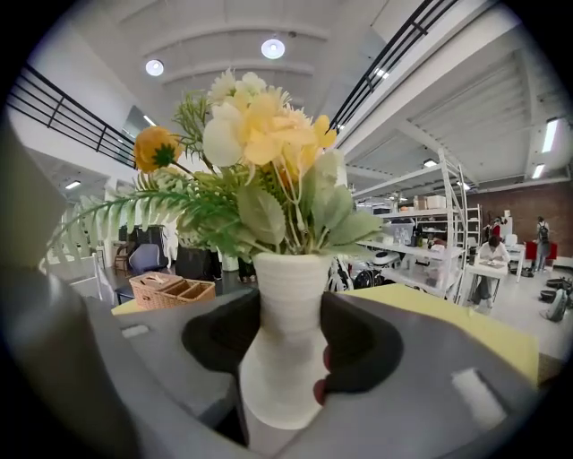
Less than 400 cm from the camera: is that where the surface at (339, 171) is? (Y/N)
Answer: Y
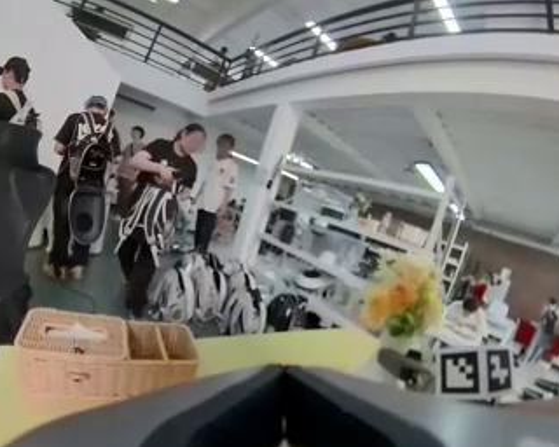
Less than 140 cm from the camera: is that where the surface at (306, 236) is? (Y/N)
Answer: N
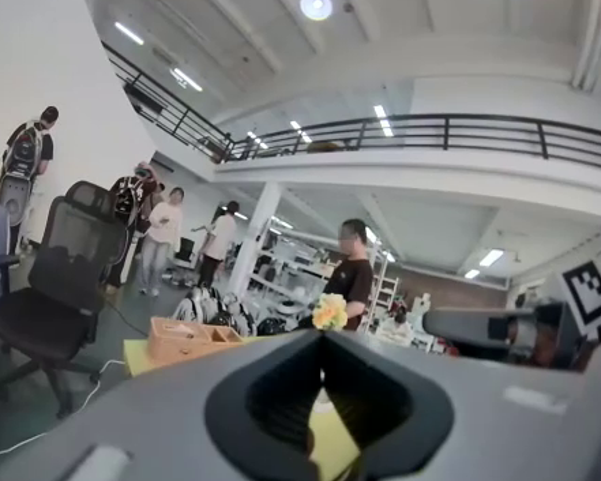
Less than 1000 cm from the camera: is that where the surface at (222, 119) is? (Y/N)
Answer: Y
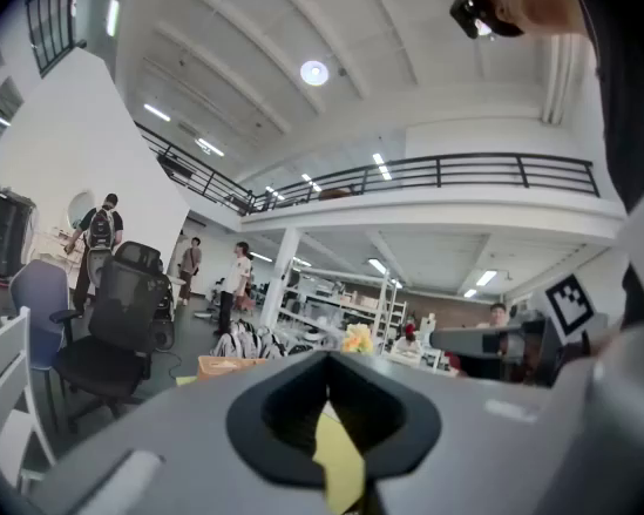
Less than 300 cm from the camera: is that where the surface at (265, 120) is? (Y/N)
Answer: N
